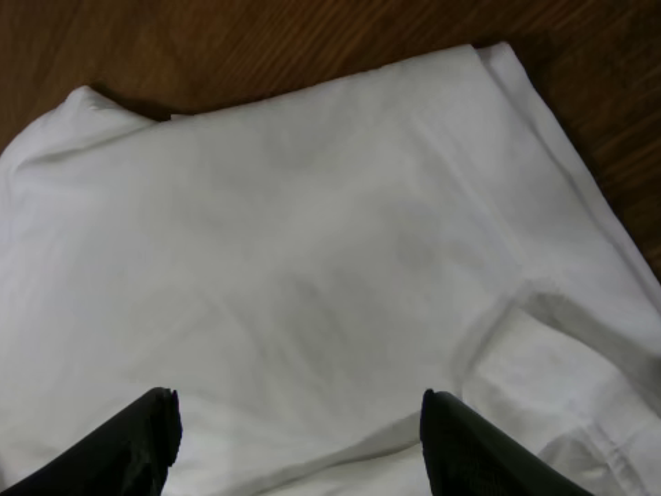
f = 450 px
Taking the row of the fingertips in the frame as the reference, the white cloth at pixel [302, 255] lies above it.
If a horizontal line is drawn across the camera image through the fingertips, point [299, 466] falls below it.
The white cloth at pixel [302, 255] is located 95 millimetres from the end effector's fingertips.
